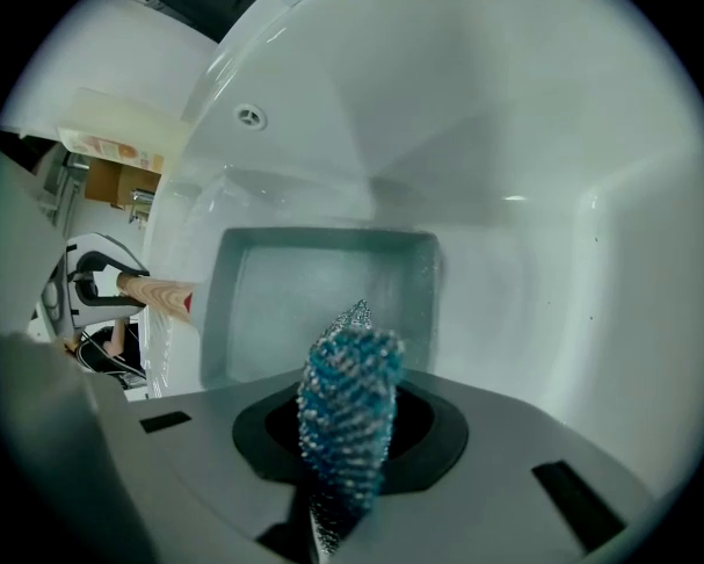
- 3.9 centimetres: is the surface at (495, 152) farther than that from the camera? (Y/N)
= Y
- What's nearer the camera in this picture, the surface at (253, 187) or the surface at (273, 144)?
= surface at (273, 144)
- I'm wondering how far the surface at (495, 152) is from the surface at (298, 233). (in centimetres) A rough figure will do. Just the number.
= 16
